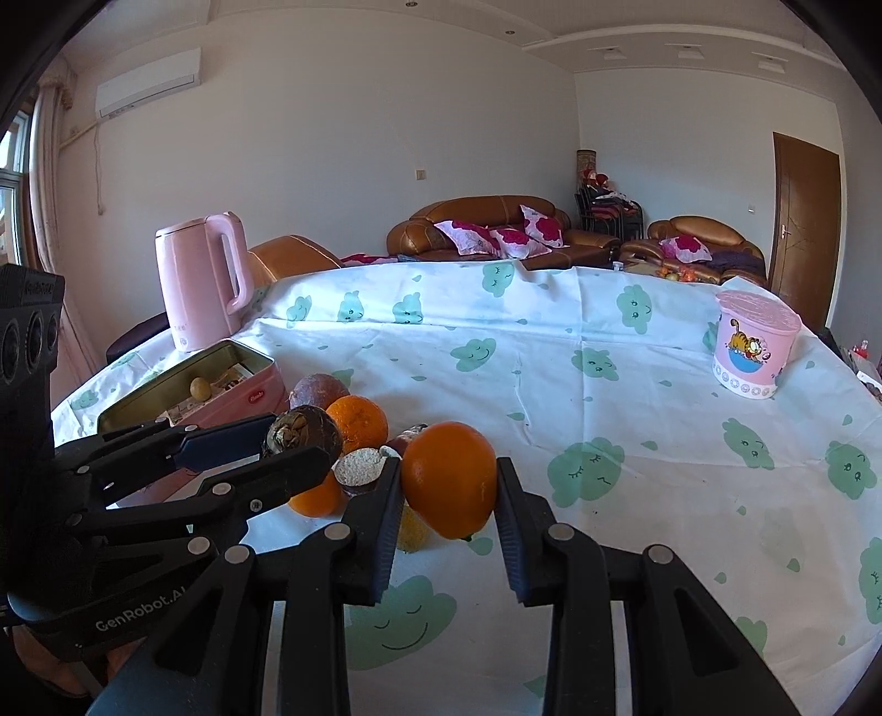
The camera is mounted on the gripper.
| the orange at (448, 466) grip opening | 3.1 cm |
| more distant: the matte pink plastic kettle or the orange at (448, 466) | the matte pink plastic kettle |
